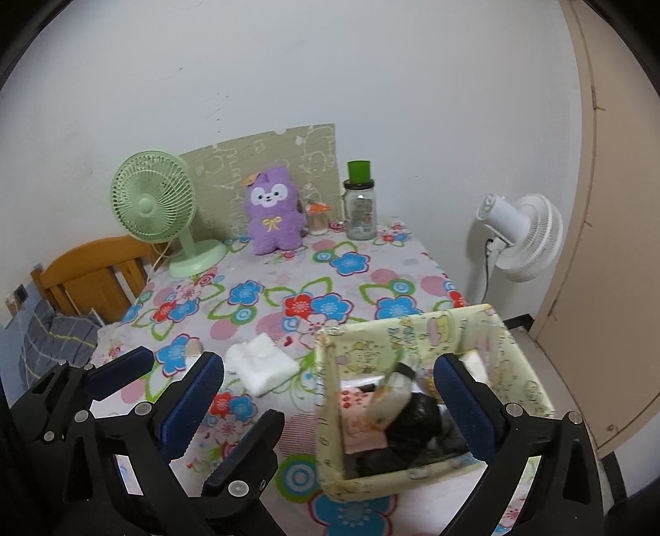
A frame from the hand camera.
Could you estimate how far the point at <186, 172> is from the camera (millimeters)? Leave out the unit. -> 418
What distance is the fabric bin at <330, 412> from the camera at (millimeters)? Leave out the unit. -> 189
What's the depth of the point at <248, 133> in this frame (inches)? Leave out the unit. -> 21.8
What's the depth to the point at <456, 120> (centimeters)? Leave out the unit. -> 55.9
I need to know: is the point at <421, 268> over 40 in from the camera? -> nope
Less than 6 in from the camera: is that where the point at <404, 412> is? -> nope
